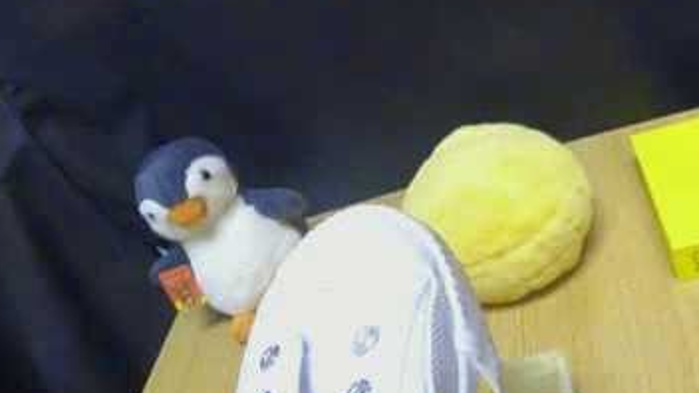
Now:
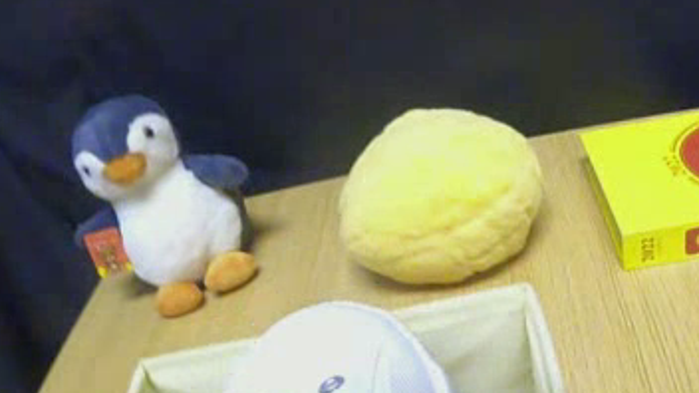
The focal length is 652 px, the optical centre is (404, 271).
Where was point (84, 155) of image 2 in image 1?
[147, 203]
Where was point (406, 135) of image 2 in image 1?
[454, 157]
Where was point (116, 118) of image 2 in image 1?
[173, 163]
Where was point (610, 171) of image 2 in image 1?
[660, 177]
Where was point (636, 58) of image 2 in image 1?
[683, 49]
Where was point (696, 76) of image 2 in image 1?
out of view
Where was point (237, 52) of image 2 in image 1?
[287, 75]
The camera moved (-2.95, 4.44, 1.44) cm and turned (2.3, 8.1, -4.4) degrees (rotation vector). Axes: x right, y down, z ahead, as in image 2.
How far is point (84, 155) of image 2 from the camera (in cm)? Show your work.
Same point in image 1: (147, 203)
Lens distortion: too large to triangulate
Estimated depth ≈ 51.4 cm
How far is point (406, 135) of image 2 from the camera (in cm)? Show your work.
Same point in image 1: (454, 157)
Lens distortion: too large to triangulate
Estimated depth ≈ 50.7 cm
